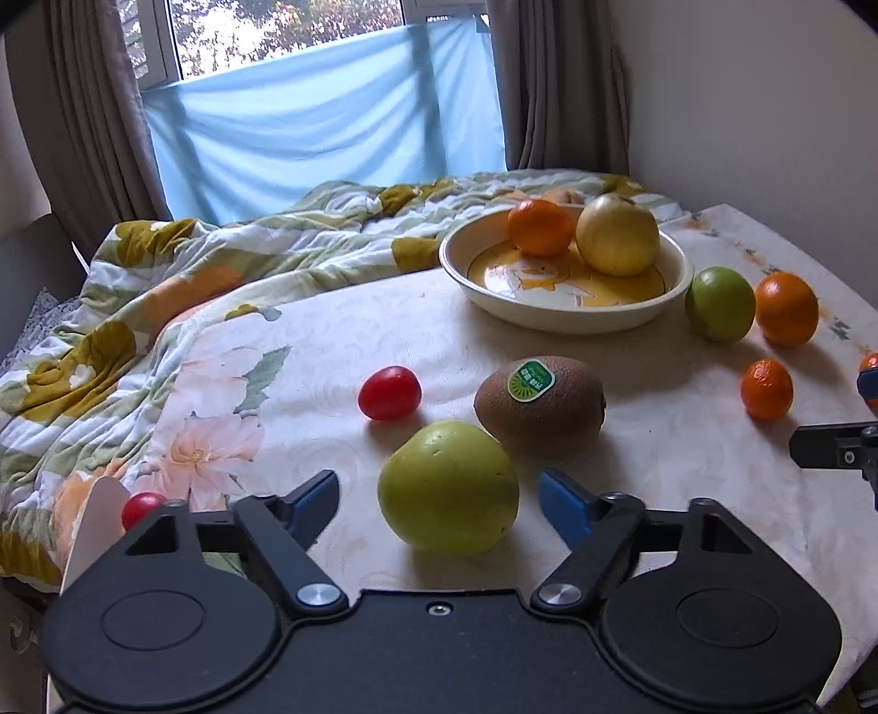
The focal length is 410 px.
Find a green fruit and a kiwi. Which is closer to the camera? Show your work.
Green fruit: pixel (449, 486), depth ≈ 13.2 cm
Kiwi: pixel (556, 422), depth ≈ 17.1 cm
Comparison: 13.2 < 17.1
Closer: green fruit
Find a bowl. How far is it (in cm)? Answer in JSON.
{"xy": [461, 246], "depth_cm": 32.8}
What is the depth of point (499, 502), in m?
0.135
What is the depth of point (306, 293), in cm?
69.2
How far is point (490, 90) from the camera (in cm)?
124.3
